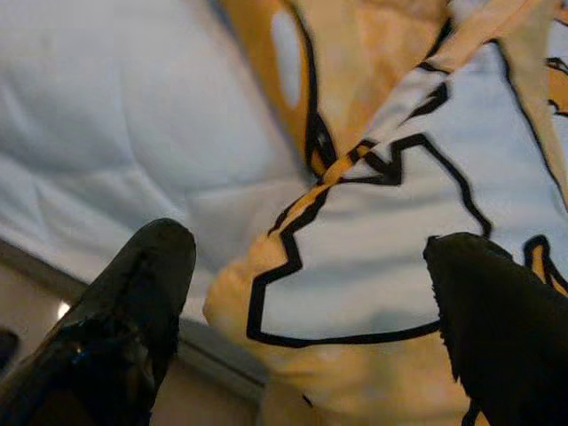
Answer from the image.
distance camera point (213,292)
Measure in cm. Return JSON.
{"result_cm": 16.6}

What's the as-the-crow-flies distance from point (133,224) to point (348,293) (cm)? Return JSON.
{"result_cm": 14.5}

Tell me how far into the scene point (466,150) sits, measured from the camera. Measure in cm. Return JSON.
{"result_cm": 17.3}

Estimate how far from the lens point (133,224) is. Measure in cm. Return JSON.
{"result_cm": 22.9}

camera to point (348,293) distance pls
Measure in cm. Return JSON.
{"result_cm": 15.7}

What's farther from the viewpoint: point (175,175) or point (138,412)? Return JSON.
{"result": "point (175,175)"}

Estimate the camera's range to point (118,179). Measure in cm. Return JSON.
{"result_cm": 21.8}

